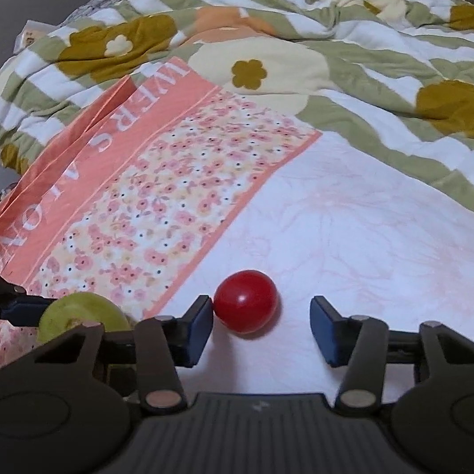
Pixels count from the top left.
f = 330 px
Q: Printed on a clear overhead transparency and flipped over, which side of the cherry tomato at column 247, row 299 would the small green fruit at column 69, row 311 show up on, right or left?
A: Right
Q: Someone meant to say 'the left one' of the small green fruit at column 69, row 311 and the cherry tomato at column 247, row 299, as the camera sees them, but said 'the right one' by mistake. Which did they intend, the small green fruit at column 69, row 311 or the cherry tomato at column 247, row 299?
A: The small green fruit
